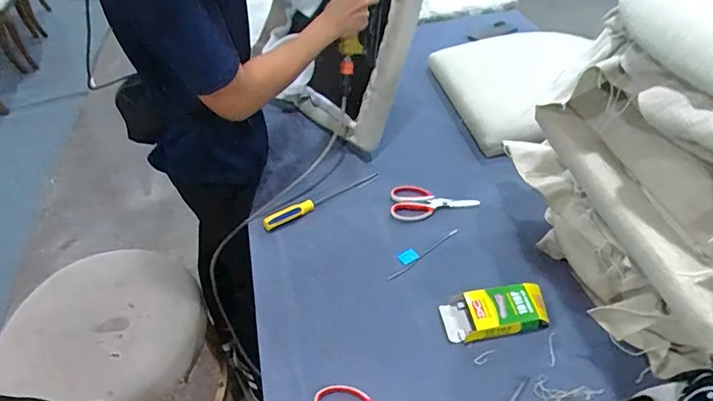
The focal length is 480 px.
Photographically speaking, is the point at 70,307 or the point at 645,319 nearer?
the point at 645,319

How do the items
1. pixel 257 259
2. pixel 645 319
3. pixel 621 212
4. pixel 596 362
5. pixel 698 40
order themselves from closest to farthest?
1. pixel 698 40
2. pixel 621 212
3. pixel 645 319
4. pixel 596 362
5. pixel 257 259

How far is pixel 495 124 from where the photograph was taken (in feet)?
3.67

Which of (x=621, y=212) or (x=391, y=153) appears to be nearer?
(x=621, y=212)

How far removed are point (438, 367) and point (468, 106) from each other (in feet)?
2.27

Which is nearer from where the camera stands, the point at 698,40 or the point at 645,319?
the point at 698,40

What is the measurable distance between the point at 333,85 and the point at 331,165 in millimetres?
276

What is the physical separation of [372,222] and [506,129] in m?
0.39

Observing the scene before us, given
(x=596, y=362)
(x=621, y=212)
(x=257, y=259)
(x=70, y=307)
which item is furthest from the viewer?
(x=70, y=307)

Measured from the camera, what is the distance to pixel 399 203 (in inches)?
41.08

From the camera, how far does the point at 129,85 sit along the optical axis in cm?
96.6

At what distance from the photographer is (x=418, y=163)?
114.5 cm

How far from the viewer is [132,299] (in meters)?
1.14

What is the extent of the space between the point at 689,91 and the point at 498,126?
0.59 metres

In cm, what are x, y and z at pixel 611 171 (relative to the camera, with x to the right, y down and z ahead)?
(35.9, -4.1, 67.8)

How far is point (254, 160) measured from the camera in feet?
3.51

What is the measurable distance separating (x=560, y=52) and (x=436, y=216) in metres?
0.58

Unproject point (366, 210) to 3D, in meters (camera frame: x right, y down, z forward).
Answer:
(0.022, 0.021, 1.038)

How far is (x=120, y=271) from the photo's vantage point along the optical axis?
1.18 m

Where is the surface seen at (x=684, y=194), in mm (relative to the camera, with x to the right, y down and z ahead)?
(404, -8, 593)

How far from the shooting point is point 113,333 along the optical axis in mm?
1075

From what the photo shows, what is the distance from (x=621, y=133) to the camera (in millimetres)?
658

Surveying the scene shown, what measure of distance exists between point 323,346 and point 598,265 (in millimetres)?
492
